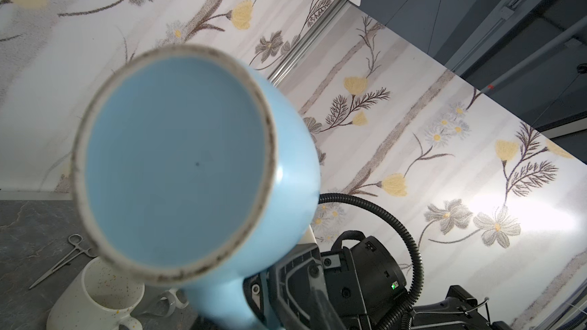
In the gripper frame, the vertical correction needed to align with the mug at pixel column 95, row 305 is 19 cm down.
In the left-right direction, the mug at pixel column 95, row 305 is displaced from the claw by 22 cm left.
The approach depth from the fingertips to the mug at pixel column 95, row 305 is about 12 cm.
